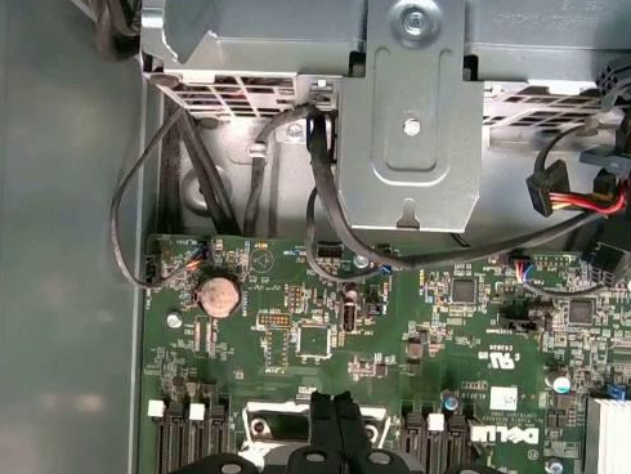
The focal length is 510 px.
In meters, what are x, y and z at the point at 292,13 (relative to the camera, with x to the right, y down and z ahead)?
(-0.008, -0.079, 0.178)

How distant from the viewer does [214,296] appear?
25.9cm

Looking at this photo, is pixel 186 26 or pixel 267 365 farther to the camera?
pixel 267 365

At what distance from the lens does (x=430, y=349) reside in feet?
0.876

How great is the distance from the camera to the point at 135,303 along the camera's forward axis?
25.7 centimetres

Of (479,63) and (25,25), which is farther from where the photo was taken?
(479,63)

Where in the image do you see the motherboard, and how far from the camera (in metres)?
(389, 326), 0.266 metres

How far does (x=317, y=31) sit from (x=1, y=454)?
0.556 ft

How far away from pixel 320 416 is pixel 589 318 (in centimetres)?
18.6

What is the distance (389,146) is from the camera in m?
0.180

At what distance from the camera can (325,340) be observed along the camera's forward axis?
10.49 inches

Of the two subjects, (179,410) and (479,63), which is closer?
(479,63)

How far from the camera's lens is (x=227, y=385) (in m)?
0.267

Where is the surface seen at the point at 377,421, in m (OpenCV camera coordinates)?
(0.032, 0.095, 0.268)

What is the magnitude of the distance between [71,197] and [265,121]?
0.121m

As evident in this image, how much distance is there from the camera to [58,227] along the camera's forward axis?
0.574 ft

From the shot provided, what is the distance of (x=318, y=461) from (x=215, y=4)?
0.486 ft

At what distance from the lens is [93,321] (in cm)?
20.9
